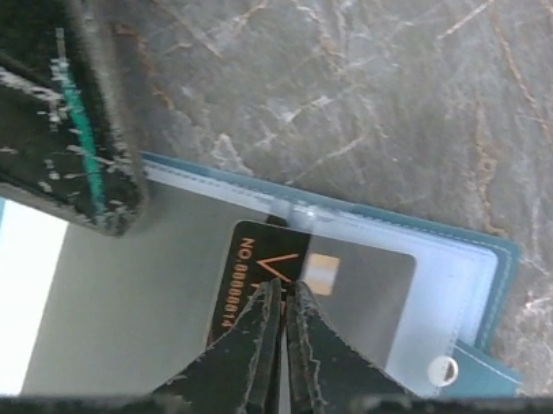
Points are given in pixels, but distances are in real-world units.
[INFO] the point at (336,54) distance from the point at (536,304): 10.6 cm
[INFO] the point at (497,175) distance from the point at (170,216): 9.9 cm
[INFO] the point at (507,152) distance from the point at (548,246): 3.6 cm
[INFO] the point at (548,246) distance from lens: 18.7 cm
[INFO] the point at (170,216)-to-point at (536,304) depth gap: 3.4 cm
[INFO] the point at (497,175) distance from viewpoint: 17.8 cm
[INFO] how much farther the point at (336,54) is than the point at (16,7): 6.5 cm
